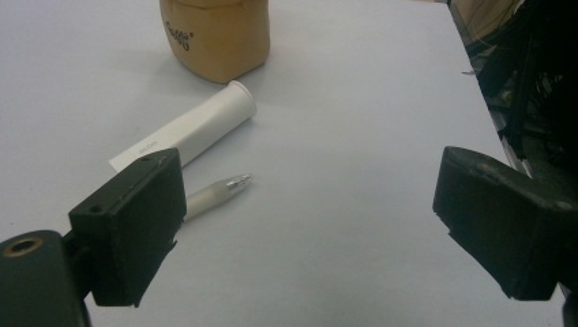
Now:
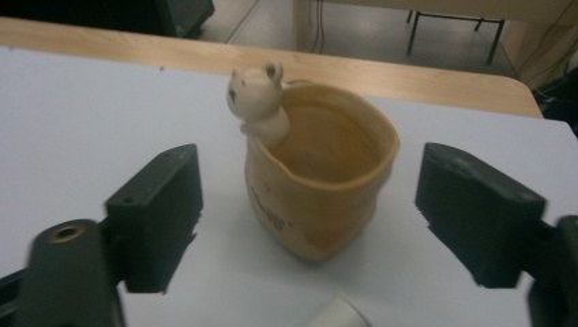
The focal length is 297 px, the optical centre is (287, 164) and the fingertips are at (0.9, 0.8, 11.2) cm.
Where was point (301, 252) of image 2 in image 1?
[208, 74]
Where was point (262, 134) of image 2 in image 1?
out of view
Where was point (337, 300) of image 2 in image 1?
[229, 85]
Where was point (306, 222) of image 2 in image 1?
[202, 26]
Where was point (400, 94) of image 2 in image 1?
out of view
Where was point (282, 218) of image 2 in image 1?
[185, 30]
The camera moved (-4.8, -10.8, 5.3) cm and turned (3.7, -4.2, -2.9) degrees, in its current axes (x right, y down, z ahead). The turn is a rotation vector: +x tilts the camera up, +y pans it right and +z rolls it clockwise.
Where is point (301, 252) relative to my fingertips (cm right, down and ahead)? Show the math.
Match in image 1: (208, 74)
Lens distortion: small
Corrected for the turn = (208, 74) rotated by (-3.7, 4.2, 2.9) degrees = (236, 93)
Disparity in y = 93 - 252 = -159 px
Pixels from centre = 93 - 164 = -71 px
Depth = (focal length · move down - pixels from centre · move ahead) / disparity = (297 · (-10.8) - (-71) · 5.3) / (-159) = (-3207.6 - (-376.3)) / (-159) = -2831.3 / (-159) = 17.8 cm
Right of the camera = (x - centre x) · depth / focal length = (301 - 287) · 17.8 / 297 = 0.8 cm
Down from the camera = (y - centre y) · depth / focal length = (252 - 164) · 17.8 / 297 = 5.3 cm
Offset = (right, down, depth) - fingertips = (0.8, 5.3, 17.8) - (0.9, 0.8, 11.2) = (-0.1, 4.5, 6.6) cm
Would closing now pinch that exact spot? no
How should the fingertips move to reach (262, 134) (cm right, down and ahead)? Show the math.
Match in image 1: out of view, so can't triangulate
Depth ≈ 15.9 cm
Right of the camera = (x - centre x) · depth / focal length = (262 - 287) · 15.9 / 297 = -1.3 cm
Down from the camera = (y - centre y) · depth / focal length = (134 - 164) · 15.9 / 297 = -1.6 cm
Offset = (right, down, depth) - fingertips = (-1.3, -1.6, 15.9) - (0.9, 0.8, 11.2) = (-2.2, -2.4, 4.7) cm
Would closing now pinch that exact spot? no
